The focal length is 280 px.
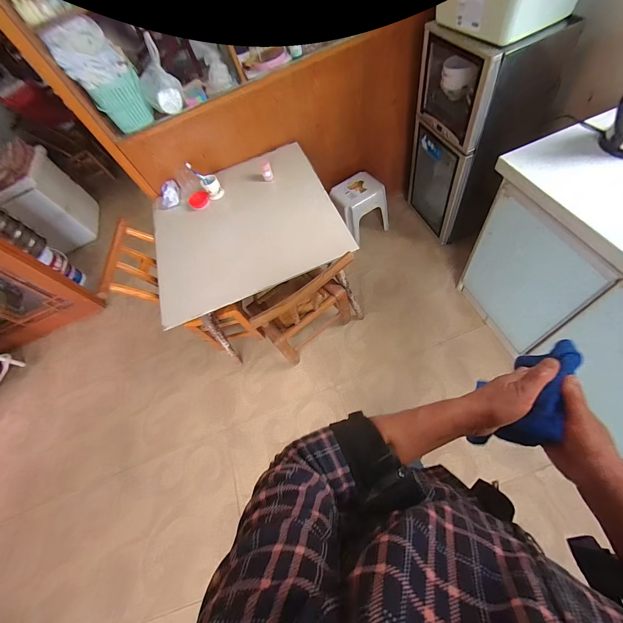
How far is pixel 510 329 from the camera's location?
3.863ft

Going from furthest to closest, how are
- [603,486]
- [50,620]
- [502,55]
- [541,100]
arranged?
1. [50,620]
2. [541,100]
3. [502,55]
4. [603,486]

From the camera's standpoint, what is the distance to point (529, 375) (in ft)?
1.093

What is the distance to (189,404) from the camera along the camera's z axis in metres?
1.503

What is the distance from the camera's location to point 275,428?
133.2 cm

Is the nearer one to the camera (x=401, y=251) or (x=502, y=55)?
(x=502, y=55)

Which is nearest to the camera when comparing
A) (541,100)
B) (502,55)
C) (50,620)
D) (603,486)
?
(603,486)

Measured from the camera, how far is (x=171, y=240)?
3.944 feet

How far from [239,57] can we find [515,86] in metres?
1.089

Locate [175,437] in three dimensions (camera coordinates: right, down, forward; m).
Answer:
(-0.693, 0.644, 1.429)

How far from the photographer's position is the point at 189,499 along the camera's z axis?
50.63 inches

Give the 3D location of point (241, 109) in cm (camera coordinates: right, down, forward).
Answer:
(-30.1, -86.9, 120.6)

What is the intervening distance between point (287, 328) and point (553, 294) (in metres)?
0.954

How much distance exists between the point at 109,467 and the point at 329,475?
1.610 metres

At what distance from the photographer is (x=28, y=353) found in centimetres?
189.5

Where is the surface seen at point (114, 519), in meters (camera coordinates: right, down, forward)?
(-0.898, 0.947, 1.277)

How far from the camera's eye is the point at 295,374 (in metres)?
1.446

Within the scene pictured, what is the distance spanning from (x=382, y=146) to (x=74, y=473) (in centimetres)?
235.7

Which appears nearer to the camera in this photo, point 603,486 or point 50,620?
point 603,486

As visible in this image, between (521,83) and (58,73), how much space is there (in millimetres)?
1621

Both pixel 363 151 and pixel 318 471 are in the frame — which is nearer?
pixel 318 471

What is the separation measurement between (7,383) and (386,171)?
263.0 centimetres

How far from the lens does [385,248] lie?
1.668 m
